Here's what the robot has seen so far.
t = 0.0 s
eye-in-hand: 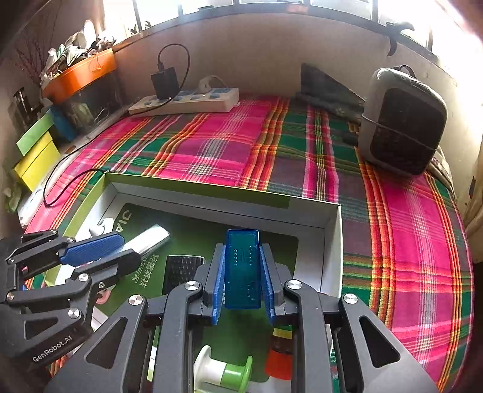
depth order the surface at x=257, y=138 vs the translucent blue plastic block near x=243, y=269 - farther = surface at x=257, y=138
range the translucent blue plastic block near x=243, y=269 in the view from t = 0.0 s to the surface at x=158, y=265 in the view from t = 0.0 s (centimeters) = 7.7
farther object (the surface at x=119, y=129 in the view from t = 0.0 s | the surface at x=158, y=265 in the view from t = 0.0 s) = surface at x=119, y=129 in the view from t = 0.0 s
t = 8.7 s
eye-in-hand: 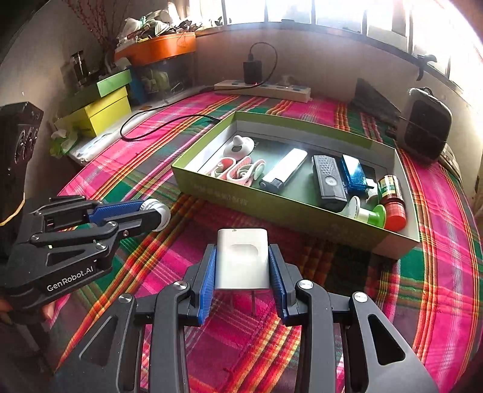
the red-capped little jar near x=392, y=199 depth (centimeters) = 13.6
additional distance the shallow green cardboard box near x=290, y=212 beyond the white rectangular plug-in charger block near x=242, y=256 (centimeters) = 3.6
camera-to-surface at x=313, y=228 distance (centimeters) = 14.7
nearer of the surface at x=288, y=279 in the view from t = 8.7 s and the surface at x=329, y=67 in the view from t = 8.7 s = surface at x=288, y=279 in the view from t = 8.7 s
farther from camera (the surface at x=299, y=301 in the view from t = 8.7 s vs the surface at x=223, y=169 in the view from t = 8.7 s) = surface at x=223, y=169 in the view from t = 8.7 s
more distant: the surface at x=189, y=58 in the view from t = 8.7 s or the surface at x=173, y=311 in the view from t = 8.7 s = surface at x=189, y=58 in the view from t = 8.7 s
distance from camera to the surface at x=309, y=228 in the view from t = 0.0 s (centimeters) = 14.7
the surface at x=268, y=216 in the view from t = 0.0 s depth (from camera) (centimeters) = 15.1
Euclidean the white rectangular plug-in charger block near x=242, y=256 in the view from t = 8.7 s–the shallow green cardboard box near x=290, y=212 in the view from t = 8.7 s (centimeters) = 5.8
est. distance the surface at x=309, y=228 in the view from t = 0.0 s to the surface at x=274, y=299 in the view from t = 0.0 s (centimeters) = 8.9
